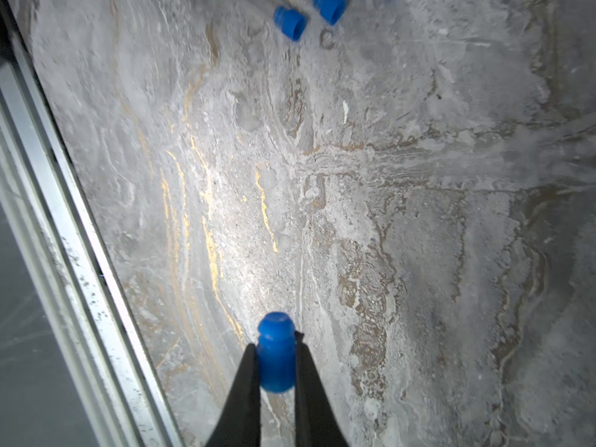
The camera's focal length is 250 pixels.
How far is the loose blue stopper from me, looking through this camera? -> About 8.5 centimetres.
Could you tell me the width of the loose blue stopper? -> About 1.3 centimetres.
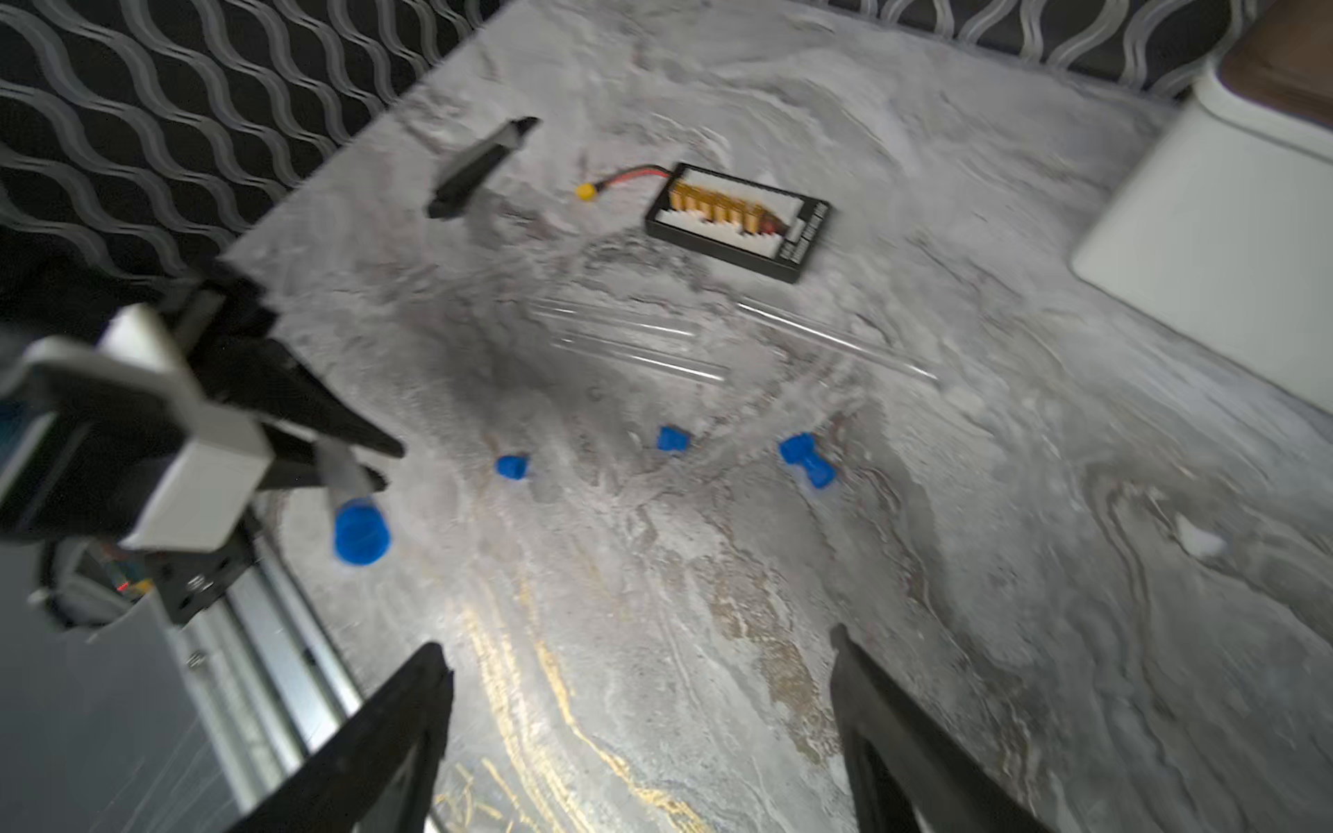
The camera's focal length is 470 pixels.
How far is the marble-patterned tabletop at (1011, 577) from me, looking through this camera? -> About 27.1 centimetres.
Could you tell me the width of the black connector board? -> About 7.1 centimetres.
